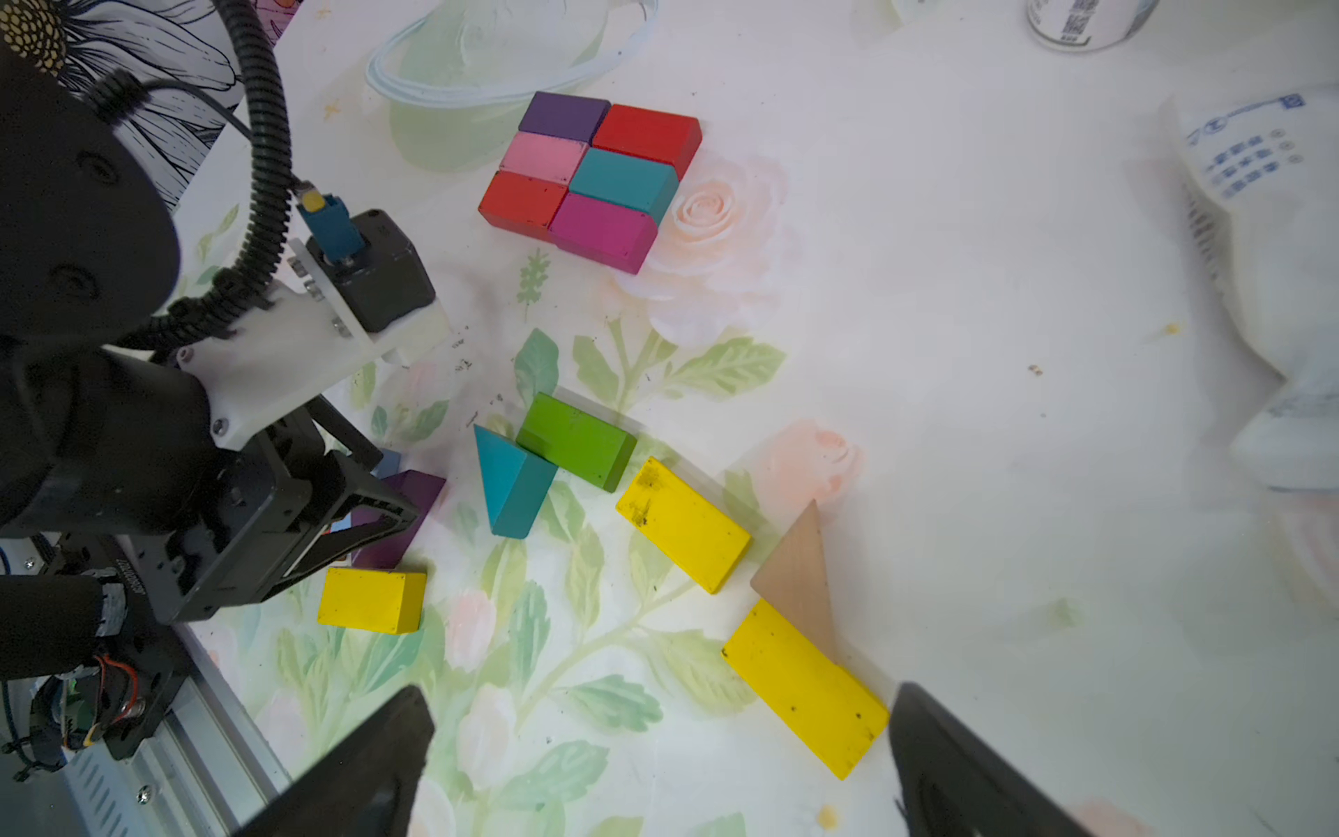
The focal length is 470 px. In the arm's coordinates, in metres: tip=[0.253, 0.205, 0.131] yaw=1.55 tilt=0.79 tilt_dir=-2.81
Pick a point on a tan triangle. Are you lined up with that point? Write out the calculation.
Tan triangle: at (798, 572)
Where the gripper would land if lowered vertically: (745, 639)
Gap right in the picture ≈ 0.023 m
Gap up in the picture ≈ 0.024 m
Picture right, in the arm's axes = (cos(yaw), sin(yaw)) = (cos(1.55), sin(1.55)) = (0.021, 1.000)
Picture up, in the arm's axes = (-sin(yaw), cos(yaw)) = (-1.000, 0.021)
Move = gap right * picture right + gap up * picture up = 0.023 * (0.021, 1.000) + 0.024 * (-1.000, 0.021) = (-0.024, 0.024) m
Target = tip + move = (0.253, 0.205) + (-0.024, 0.024) = (0.229, 0.229) m
Length of the move = sqrt((-0.024)^2 + 0.024^2) = 0.034 m
Lined up (within 0.02 m)? 0.034 >= 0.02, so no
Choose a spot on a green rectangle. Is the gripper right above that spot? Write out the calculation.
Green rectangle: at (577, 439)
Where the gripper would land if lowered vertically: (745, 639)
Gap right in the picture ≈ -0.082 m
Gap up in the picture ≈ 0.085 m
Picture right, in the arm's axes = (cos(yaw), sin(yaw)) = (cos(1.55), sin(1.55)) = (0.021, 1.000)
Picture up, in the arm's axes = (-sin(yaw), cos(yaw)) = (-1.000, 0.021)
Move = gap right * picture right + gap up * picture up = -0.082 * (0.021, 1.000) + 0.085 * (-1.000, 0.021) = (-0.087, -0.080) m
Target = tip + move = (0.253, 0.205) + (-0.087, -0.080) = (0.166, 0.125) m
Length of the move = sqrt((-0.087)^2 + (-0.080)^2) = 0.118 m
Lined up (within 0.02 m)? 0.118 >= 0.02, so no
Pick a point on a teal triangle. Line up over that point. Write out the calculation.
Teal triangle: at (510, 479)
Where the gripper would land if lowered vertically: (745, 639)
Gap right in the picture ≈ -0.109 m
Gap up in the picture ≈ 0.065 m
Picture right, in the arm's axes = (cos(yaw), sin(yaw)) = (cos(1.55), sin(1.55)) = (0.021, 1.000)
Picture up, in the arm's axes = (-sin(yaw), cos(yaw)) = (-1.000, 0.021)
Move = gap right * picture right + gap up * picture up = -0.109 * (0.021, 1.000) + 0.065 * (-1.000, 0.021) = (-0.067, -0.108) m
Target = tip + move = (0.253, 0.205) + (-0.067, -0.108) = (0.186, 0.097) m
Length of the move = sqrt((-0.067)^2 + (-0.108)^2) = 0.127 m
Lined up before moving (within 0.02 m)? 0.127 >= 0.02, so no
